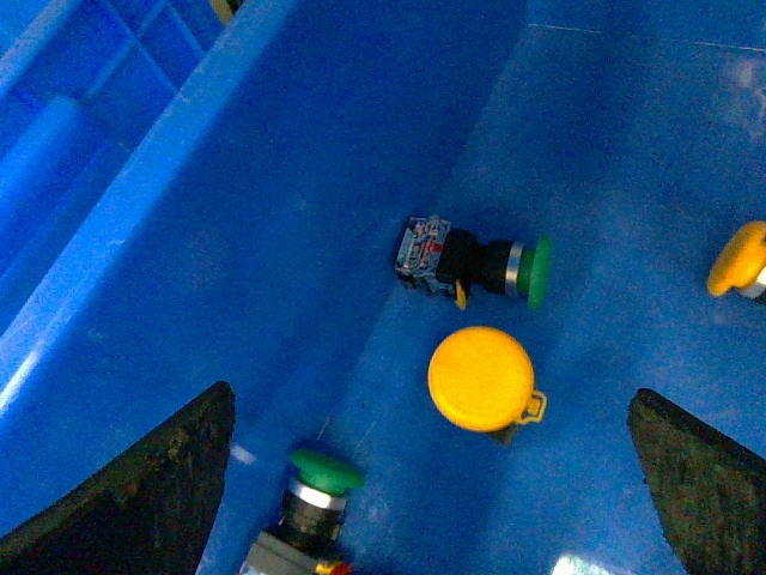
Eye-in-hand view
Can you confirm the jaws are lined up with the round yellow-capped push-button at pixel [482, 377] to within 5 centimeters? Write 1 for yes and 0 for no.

0

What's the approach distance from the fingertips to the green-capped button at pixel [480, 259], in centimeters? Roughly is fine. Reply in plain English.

Along where the gripper points, the separation between its tips and the green-capped button at pixel [480, 259] is 14 centimeters.

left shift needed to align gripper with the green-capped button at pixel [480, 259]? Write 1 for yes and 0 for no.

0

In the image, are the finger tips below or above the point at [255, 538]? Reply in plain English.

In the image, the finger tips are above the point at [255, 538].

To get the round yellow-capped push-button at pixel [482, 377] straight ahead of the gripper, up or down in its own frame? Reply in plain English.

In the gripper's own frame, pointing straight at the round yellow-capped push-button at pixel [482, 377] requires the gripper to move down.

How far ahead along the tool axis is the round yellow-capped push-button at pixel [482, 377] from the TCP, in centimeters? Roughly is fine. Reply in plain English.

For the fingertips to be even with the round yellow-capped push-button at pixel [482, 377], the arm must advance 8 centimeters.

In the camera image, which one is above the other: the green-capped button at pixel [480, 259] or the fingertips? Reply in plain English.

The green-capped button at pixel [480, 259] appears above the fingertips in the camera image.

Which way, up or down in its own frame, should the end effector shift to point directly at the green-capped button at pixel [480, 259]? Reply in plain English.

To aim directly at the green-capped button at pixel [480, 259], the end effector must shift, in its own frame, down.

